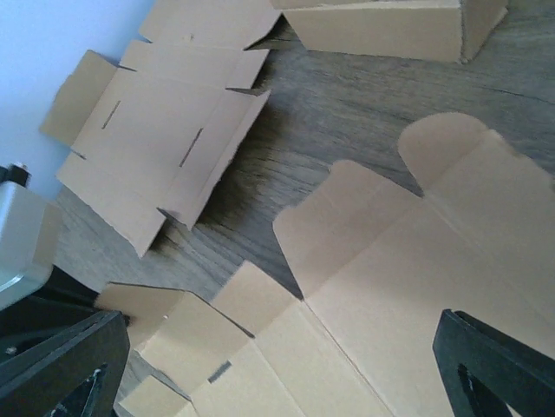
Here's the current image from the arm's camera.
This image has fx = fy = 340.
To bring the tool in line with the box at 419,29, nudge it right.
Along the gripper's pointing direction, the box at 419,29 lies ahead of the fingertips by 9.8 inches.
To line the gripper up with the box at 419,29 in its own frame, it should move 4.6 inches right and 3.5 inches up.
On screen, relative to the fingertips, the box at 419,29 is higher.
